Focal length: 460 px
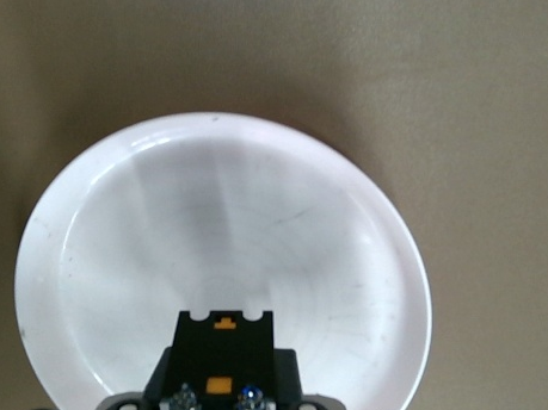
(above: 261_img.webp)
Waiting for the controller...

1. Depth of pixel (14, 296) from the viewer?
0.205 meters
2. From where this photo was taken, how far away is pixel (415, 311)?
0.201 meters
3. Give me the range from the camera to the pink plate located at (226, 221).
0.207 meters
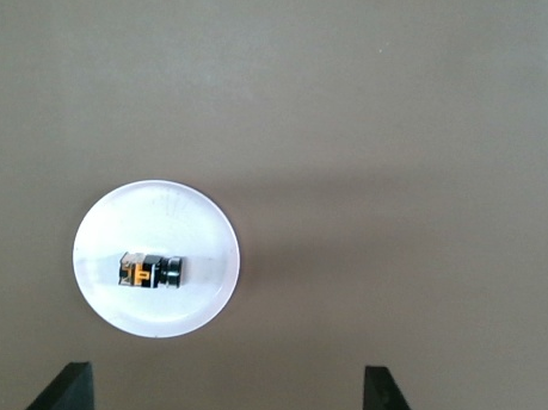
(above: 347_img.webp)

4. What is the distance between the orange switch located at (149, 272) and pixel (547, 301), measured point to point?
0.492 meters
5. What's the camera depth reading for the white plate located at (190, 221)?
0.526 meters
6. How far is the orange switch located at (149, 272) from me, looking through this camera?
0.498 meters
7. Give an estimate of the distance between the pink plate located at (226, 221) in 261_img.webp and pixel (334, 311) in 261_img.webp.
0.066 meters
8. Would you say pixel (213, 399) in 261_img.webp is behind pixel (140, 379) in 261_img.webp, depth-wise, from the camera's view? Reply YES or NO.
NO
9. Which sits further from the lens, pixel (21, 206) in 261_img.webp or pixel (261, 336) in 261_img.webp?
pixel (21, 206) in 261_img.webp
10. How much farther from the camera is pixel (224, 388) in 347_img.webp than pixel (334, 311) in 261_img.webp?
0.355 meters
